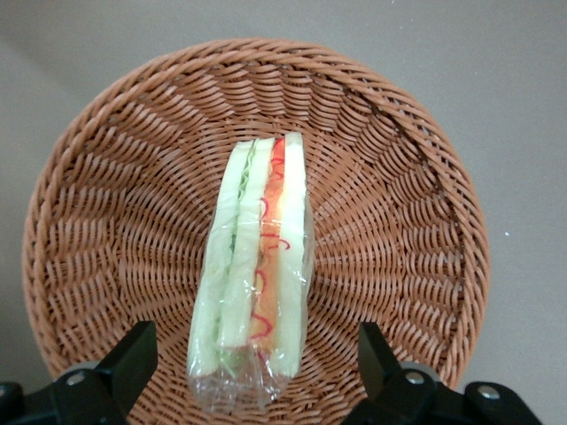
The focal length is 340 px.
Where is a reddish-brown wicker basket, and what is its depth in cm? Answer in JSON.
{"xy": [116, 196], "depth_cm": 24.7}
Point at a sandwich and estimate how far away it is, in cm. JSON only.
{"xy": [255, 266], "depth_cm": 16.1}
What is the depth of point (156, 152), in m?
0.245
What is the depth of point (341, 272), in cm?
25.7
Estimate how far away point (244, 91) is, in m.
0.223
